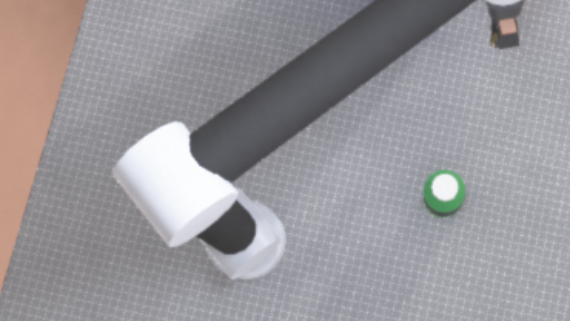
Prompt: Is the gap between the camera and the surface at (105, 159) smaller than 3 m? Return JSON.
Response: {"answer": true}

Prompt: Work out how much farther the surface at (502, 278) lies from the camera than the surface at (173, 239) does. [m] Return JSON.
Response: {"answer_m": 0.44}

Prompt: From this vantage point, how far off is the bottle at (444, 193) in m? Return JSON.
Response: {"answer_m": 1.35}

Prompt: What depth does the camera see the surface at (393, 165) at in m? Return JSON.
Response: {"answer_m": 1.46}

